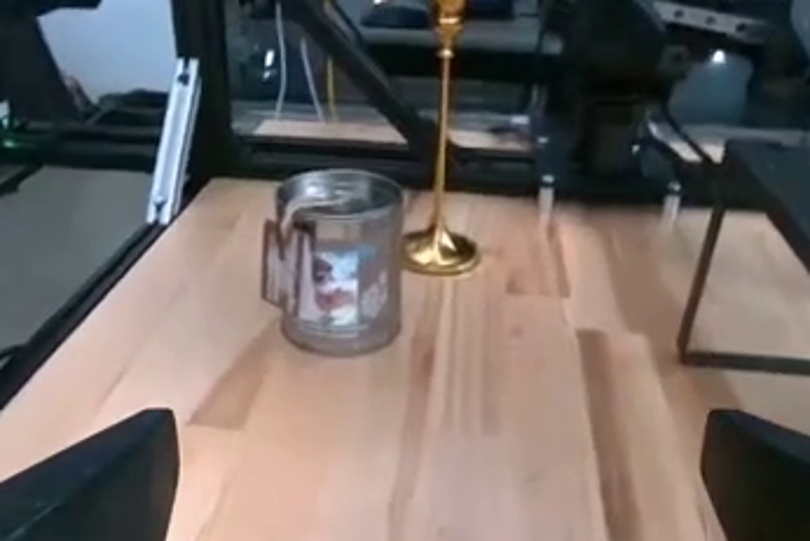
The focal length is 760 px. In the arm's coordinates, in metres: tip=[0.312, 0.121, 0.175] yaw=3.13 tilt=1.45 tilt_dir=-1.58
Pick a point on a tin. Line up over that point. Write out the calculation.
Tin: pixel (340, 263)
Going straight down, the gripper lands: below the picture
Error right in the picture ≈ -0.037 m
Error up in the picture ≈ 0.304 m
Picture right, in the arm's axes = (cos(yaw), sin(yaw)) = (cos(3.13), sin(3.13)) = (-1.000, 0.012)
Picture up, in the arm's axes = (-sin(yaw), cos(yaw)) = (-0.012, -1.000)
Move = error right · picture right + error up · picture up = -0.037 · (-1.000, 0.012) + 0.304 · (-0.012, -1.000) = (0.033, -0.304) m
Goal = tip + move = (0.312, 0.121) + (0.033, -0.304) = (0.345, -0.183) m
Length of the move = √(0.033² + (-0.304)²) = 0.306 m
Lined up before moving (within 0.02 m)? 0.306 ≥ 0.02, so no
